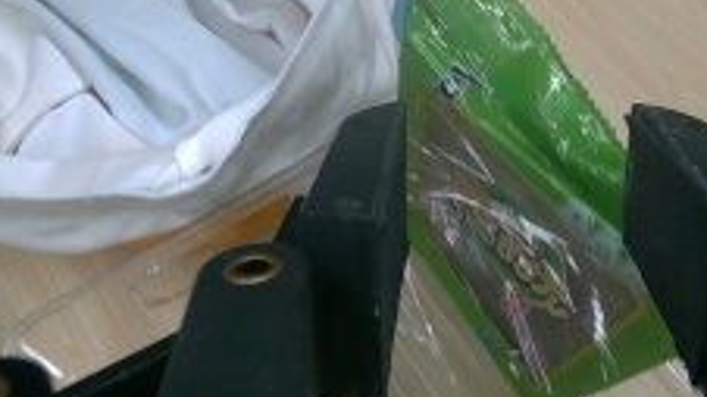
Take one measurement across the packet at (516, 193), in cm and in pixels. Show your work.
Real size ≈ 10.8 cm
Edge pixels: (407, 40), (642, 368)
Size in the image = √((642 - 407)² + (368 - 40)²) = 403 px
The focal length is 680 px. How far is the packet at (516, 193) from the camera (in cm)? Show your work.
Distance from the camera = focal length × real size / size in the image = 680 × 10.8 / 403 = 18.2 cm
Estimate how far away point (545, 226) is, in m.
0.177
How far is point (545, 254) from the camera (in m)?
0.186
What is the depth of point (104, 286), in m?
0.270
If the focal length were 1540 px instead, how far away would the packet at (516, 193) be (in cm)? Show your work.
Distance from the camera = focal length × real size / size in the image = 1540 × 10.8 / 403 = 41.3 cm
